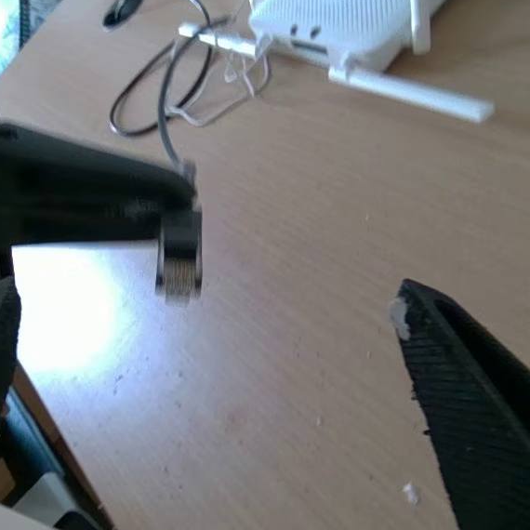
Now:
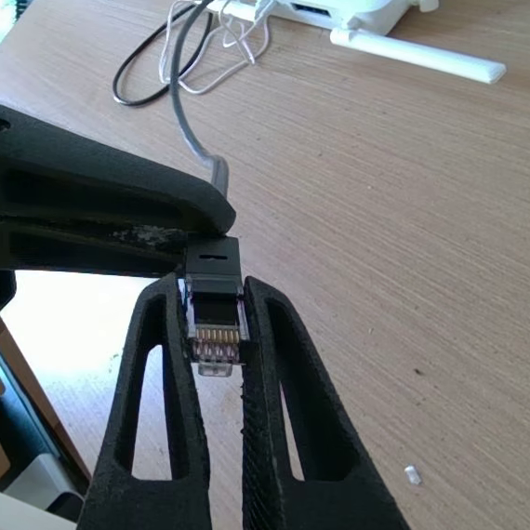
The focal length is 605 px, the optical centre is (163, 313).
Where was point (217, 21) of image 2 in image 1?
[216, 55]
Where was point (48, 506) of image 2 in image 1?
[55, 523]
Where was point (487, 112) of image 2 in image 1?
[477, 149]
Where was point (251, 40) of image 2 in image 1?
[251, 75]
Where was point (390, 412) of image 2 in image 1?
[388, 433]
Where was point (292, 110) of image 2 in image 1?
[291, 142]
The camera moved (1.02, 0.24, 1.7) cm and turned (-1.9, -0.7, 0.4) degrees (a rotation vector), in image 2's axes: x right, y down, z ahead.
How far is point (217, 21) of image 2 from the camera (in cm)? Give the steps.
In image 1: (216, 55)
Lens distortion: small
Without the rotation = (216, 55) rotated by (1.9, 0.7, -0.4) degrees = (222, 30)
Shift in y = 30 - 21 = 9 px, too small to triangulate
Estimated depth ≈ 69.4 cm
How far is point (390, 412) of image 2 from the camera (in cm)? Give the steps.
In image 1: (388, 433)
Lens distortion: small
Without the rotation = (388, 433) rotated by (1.9, 0.7, -0.4) degrees = (396, 411)
Shift in x = 396 - 390 = 6 px, too small to triangulate
Estimated depth ≈ 36.9 cm
